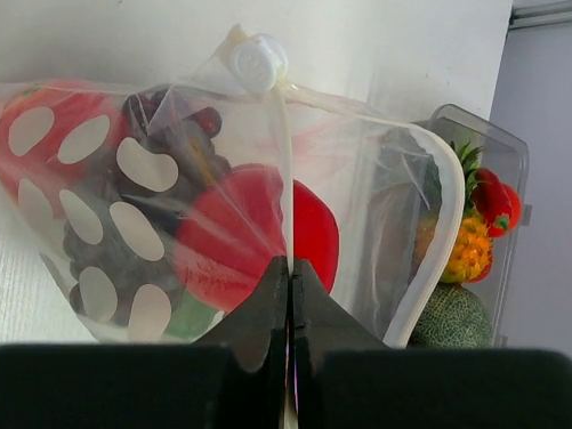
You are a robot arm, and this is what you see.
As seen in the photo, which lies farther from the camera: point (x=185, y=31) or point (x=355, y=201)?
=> point (x=355, y=201)
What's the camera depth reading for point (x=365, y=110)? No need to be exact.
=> 51 cm
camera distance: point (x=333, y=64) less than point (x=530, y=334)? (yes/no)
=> yes
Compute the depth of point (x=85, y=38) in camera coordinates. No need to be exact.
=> 31 cm
